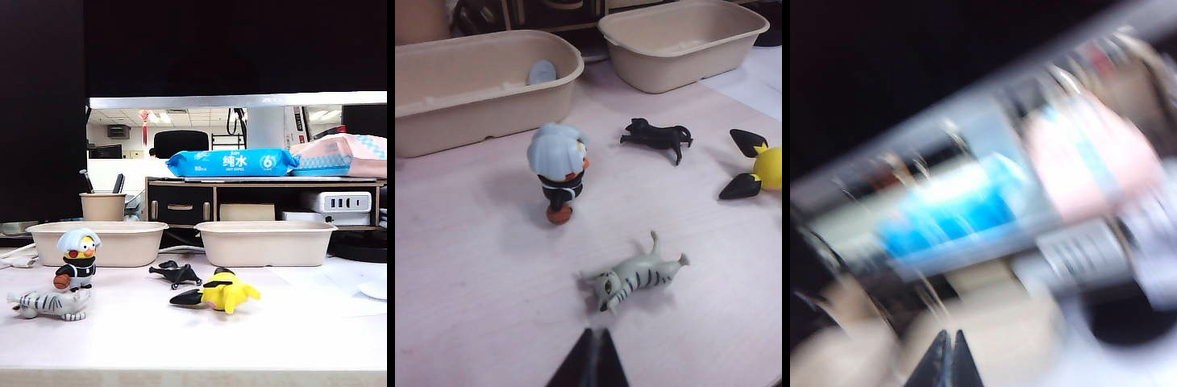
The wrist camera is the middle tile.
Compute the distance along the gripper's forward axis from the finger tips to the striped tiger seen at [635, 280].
approx. 8.7 cm
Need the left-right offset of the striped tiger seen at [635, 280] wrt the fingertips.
right: 0.9 cm
